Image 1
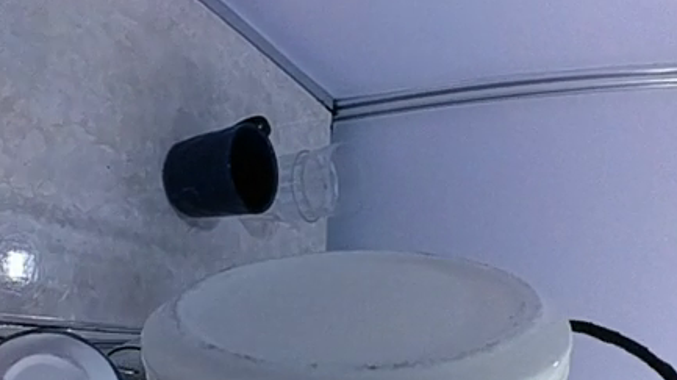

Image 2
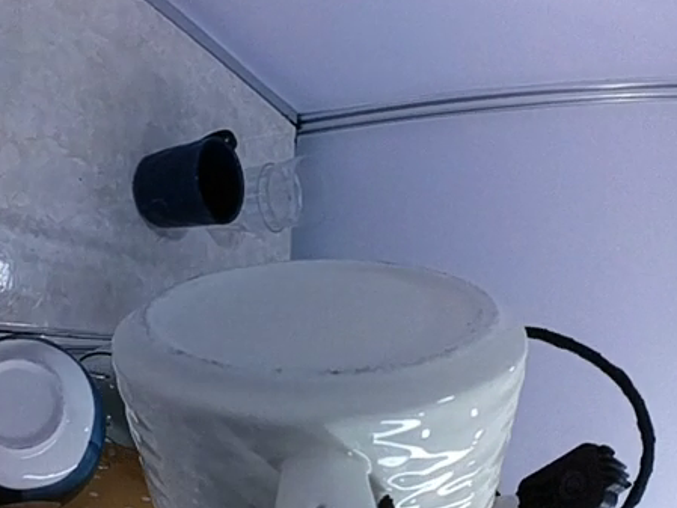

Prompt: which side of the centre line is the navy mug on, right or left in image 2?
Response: left

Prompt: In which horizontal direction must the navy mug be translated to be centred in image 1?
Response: right

